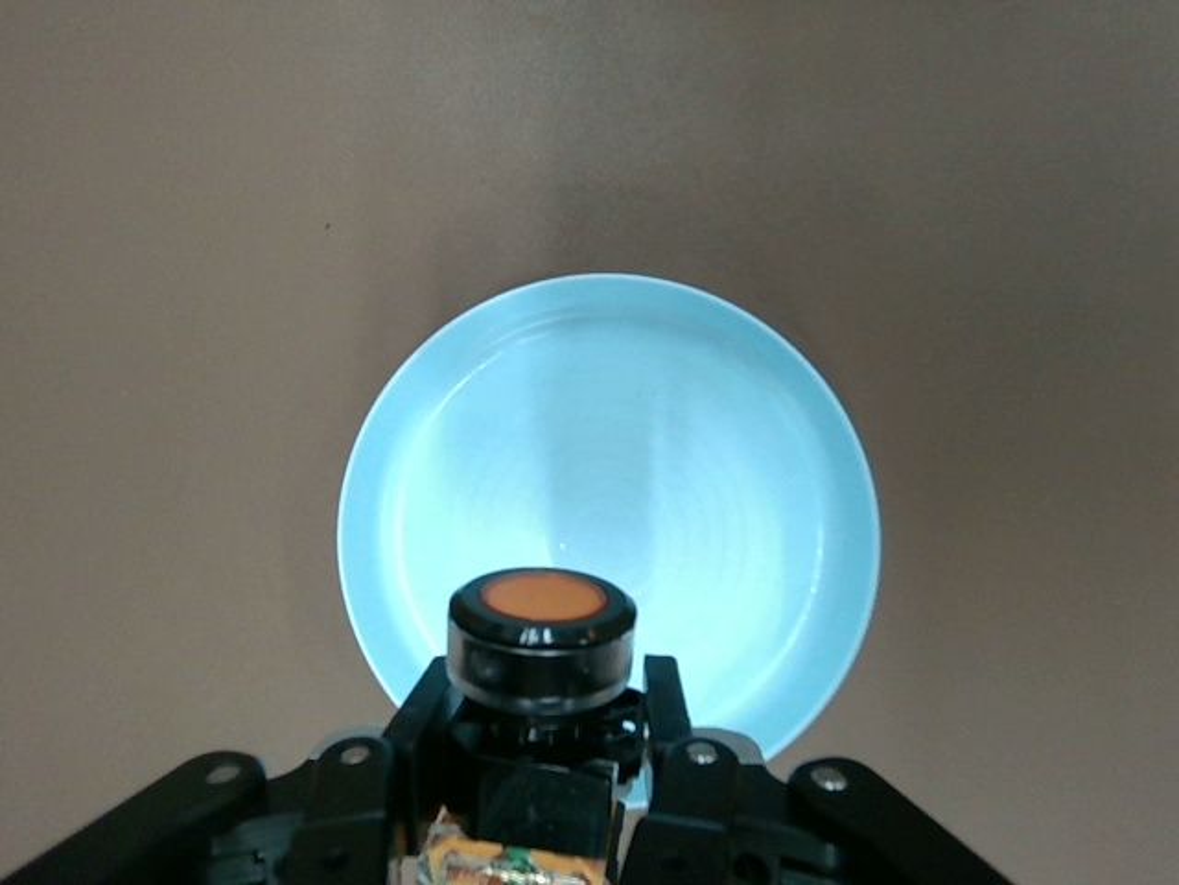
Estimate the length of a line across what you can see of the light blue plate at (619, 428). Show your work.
Real size ≈ 18.3 cm
Edges: (349, 465), (876, 540)
Size in pixels = sqrt((876 - 349)^2 + (540 - 465)^2) = 532 px
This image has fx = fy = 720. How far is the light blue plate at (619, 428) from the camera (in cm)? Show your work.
Depth = focal length * real size / size in pixels = 720 * 18.3 / 532 = 24.8 cm
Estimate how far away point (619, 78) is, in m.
0.252
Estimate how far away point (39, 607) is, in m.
0.276
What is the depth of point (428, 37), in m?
0.254
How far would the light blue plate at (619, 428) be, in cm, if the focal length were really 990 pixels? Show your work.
Depth = focal length * real size / size in pixels = 990 * 18.3 / 532 = 34.1 cm
